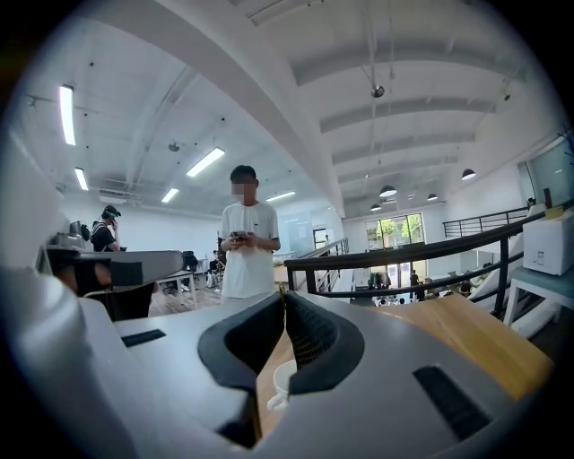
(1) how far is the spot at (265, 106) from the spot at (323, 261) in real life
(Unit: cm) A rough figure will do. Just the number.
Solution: 122
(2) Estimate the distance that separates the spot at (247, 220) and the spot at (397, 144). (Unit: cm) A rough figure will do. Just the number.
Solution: 495
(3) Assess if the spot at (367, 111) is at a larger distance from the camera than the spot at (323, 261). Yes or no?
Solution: Yes.
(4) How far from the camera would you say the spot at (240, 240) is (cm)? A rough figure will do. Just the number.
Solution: 84
